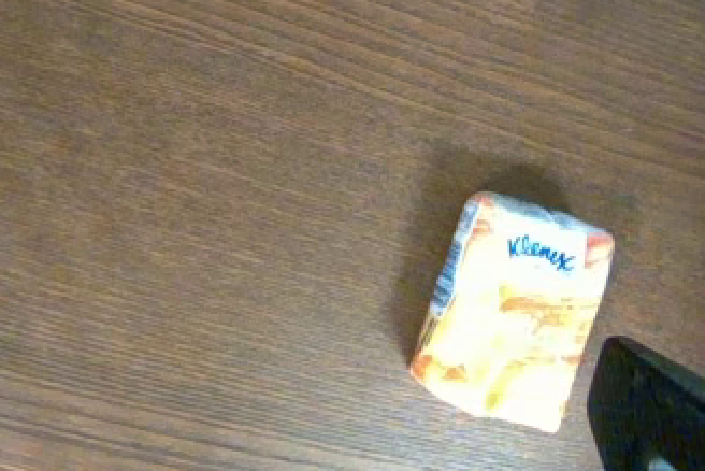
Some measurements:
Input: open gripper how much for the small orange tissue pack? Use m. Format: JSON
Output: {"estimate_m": 0.054}
